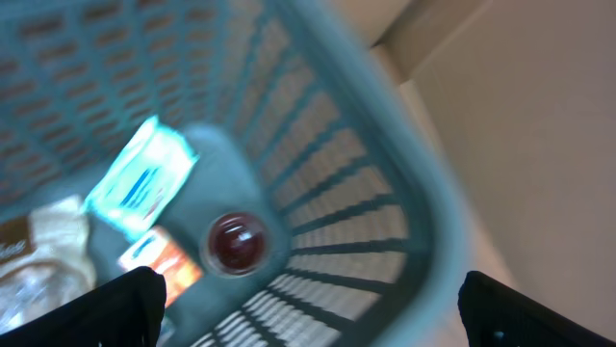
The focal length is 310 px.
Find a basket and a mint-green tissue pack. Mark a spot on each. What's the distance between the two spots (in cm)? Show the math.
Basket: pixel (248, 70), depth ≈ 30.3 cm
Mint-green tissue pack: pixel (146, 176), depth ≈ 34.6 cm
Gap in the image plane ≈ 16.0 cm
Depth gap = 34.6 − 30.3 = 4.3 cm
Total distance = √(gap in the image plane² + depth gap²) = √(16.0² + 4.3²) = 16.6 cm
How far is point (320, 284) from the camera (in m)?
0.284
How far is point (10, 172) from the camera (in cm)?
28.1
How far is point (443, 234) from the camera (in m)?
0.199
